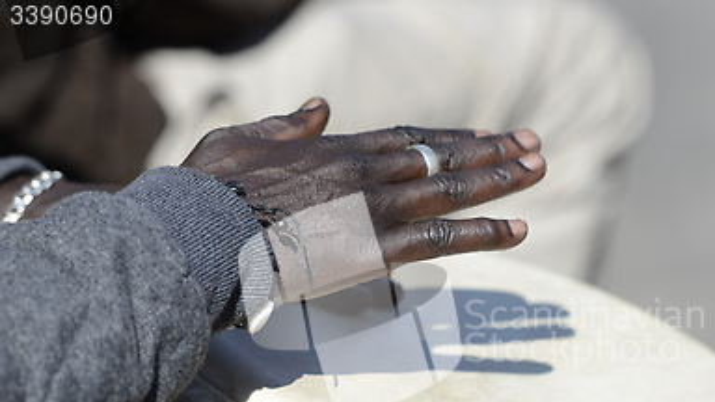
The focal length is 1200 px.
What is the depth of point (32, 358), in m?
0.545
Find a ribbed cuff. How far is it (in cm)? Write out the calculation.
Location: (203, 231)
Opposite edges: (168, 168), (244, 317)
Size in pixels = √((244 − 168)² + (317 − 168)²) = 167 px
Actual size ≈ 8.5 cm
Distance from the camera = focal length × actual size ÷ size in pixels = 1200 × 8.5 ÷ 167 = 61.1 cm
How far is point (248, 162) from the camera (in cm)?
67.1
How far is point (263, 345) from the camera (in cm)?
70.5
